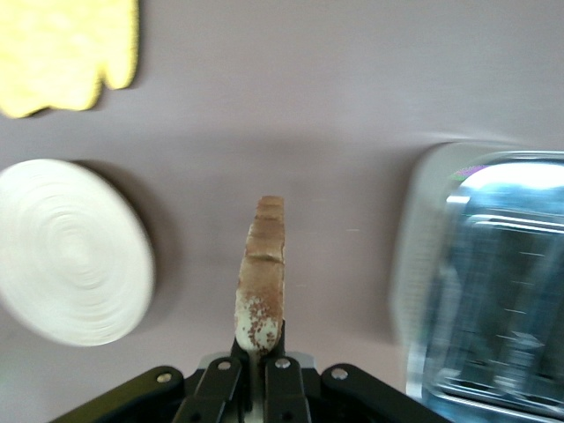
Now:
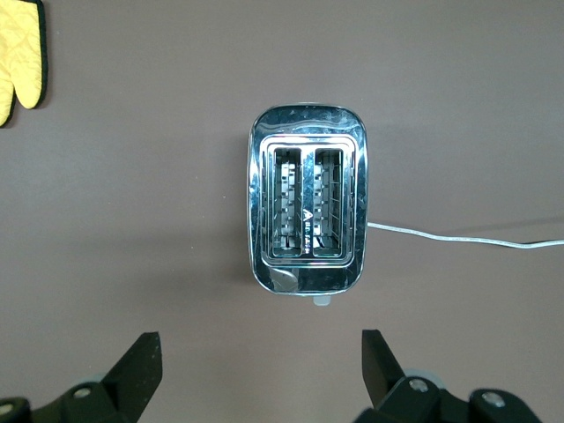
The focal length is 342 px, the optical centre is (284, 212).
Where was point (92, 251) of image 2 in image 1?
[184, 268]
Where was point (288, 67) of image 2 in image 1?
[488, 50]
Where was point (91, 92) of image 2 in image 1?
[195, 69]
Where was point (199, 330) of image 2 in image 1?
hidden
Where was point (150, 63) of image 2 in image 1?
[276, 33]
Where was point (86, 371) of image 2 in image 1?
hidden
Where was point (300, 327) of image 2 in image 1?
hidden
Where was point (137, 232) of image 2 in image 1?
[238, 255]
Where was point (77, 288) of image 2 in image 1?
[164, 304]
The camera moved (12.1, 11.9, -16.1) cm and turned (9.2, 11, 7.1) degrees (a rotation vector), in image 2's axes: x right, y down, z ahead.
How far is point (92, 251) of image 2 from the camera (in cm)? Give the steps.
Match in image 1: (184, 268)
Lens distortion: small
With the camera's turn undone = (184, 268) rotated by (-9.2, -11, -7.1) degrees = (114, 352)
Parallax in y = 352 − 251 = 101 px
Pixels from centre = 352 − 212 = 140 px
Depth = (focal length × move down − pixels from centre × move ahead) / parallax = (342 × 11.9 − 140 × (-16.1)) / 101 = (4069.8 − (-2254)) / 101 = 6323.8 / 101 = 62.6 cm
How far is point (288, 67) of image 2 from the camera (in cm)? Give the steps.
Match in image 1: (488, 50)
Lens distortion: small
With the camera's turn undone = (488, 50) rotated by (-9.2, -11, -7.1) degrees = (383, 106)
Parallax in x = 383 − 288 = 95 px
Pixels from centre = 383 − 284 = 99 px
Depth = (focal length × move right − pixels from centre × move ahead) / parallax = (342 × 12.1 − 99 × (-16.1)) / 95 = (4138.2 − (-1593.9)) / 95 = 5732.1 / 95 = 60.3 cm
